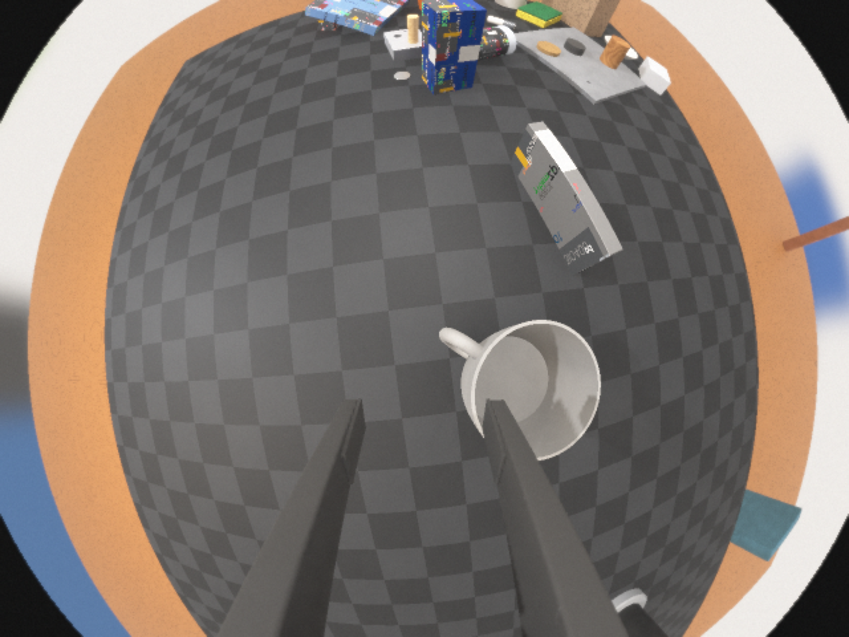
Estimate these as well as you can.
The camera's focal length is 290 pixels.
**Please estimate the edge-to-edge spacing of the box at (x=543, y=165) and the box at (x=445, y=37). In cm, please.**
around 13cm

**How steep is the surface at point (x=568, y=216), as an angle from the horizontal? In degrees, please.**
around 90°

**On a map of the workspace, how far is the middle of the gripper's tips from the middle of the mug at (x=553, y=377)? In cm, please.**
around 7cm

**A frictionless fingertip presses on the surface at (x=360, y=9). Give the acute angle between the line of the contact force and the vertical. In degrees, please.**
around 22°

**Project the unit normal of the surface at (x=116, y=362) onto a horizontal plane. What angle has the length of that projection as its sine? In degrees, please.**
around 0°

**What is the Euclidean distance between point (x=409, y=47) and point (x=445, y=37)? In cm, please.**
around 12cm

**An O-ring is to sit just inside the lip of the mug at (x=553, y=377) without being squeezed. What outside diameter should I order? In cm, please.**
around 9cm

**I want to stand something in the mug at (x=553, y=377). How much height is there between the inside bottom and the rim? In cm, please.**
around 8cm

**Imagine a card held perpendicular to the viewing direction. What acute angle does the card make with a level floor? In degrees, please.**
around 6°

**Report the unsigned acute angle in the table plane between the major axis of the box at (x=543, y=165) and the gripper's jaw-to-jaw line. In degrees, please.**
around 66°

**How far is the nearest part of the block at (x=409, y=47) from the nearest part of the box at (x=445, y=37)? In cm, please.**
around 5cm

